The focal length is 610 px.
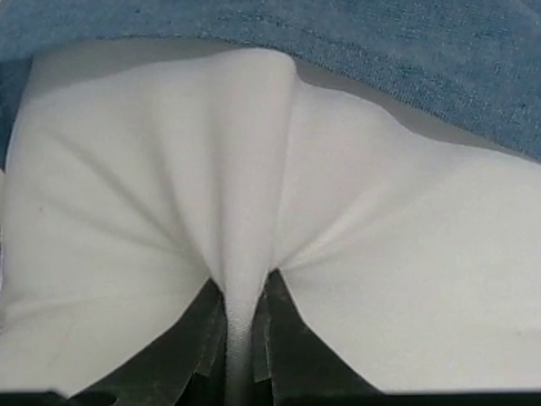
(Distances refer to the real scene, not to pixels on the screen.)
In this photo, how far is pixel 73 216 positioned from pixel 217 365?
8.4cm

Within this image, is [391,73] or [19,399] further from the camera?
[391,73]

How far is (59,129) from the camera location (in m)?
0.17

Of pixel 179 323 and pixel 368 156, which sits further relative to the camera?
pixel 368 156

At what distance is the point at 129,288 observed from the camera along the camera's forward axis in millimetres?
149

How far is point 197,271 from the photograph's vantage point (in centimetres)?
14.5

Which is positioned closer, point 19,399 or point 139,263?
point 19,399

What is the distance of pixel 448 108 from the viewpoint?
0.16 metres

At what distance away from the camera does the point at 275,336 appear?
0.10m

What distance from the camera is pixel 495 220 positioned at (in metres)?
0.16

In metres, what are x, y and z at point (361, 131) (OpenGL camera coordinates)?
(0.024, 0.019, -0.159)

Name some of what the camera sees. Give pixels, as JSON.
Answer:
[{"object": "pillow", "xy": [452, 277]}]

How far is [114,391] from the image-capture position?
77 mm

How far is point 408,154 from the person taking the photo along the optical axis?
0.16m

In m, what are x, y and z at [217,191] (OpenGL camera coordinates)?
(-0.012, 0.003, -0.143)

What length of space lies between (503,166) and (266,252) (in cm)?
7.2

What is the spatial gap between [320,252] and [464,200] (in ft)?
0.14
